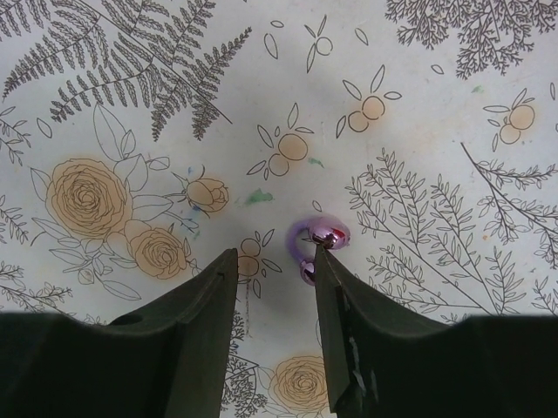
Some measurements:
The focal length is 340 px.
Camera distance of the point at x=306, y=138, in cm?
Approx. 14.6 centimetres
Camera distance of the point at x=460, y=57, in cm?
Approx. 13.3 centimetres
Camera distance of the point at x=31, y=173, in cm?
Approx. 15.7 centimetres
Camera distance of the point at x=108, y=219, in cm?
Approx. 16.2 centimetres
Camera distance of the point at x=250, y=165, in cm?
Approx. 15.1 centimetres
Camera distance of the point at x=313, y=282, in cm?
Approx. 16.6 centimetres
